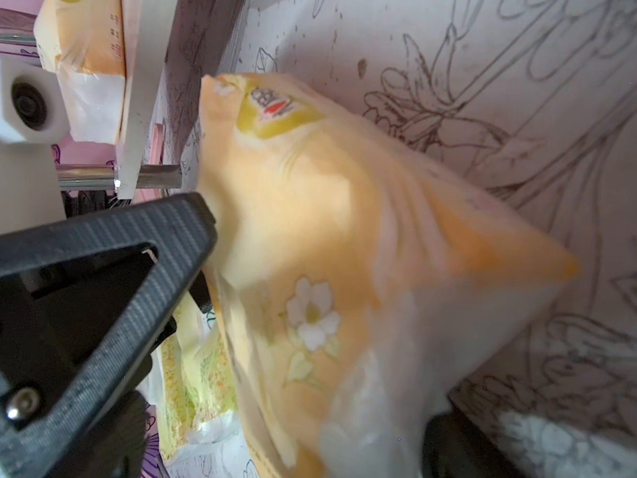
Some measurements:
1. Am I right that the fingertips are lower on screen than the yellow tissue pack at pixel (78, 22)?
Yes.
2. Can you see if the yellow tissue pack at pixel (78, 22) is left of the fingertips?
Yes.
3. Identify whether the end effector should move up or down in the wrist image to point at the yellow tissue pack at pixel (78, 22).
Up.
